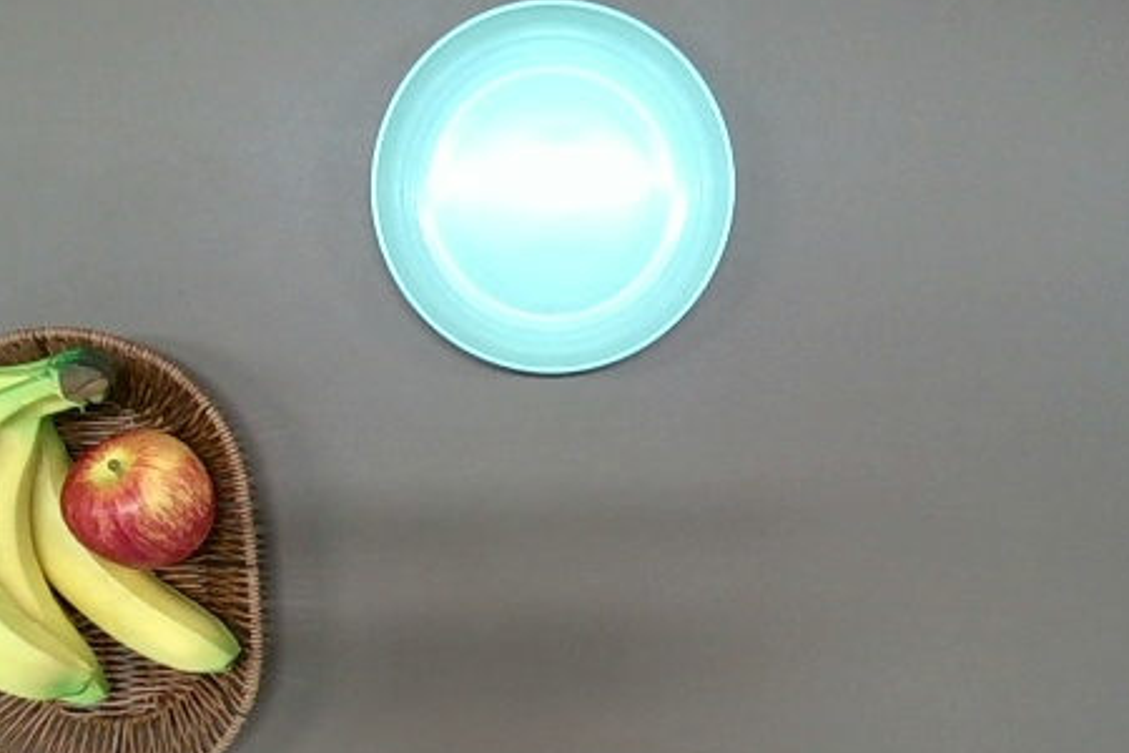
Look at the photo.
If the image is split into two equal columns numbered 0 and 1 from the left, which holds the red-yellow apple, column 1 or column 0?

column 0

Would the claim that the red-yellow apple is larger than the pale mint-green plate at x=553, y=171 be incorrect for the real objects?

yes

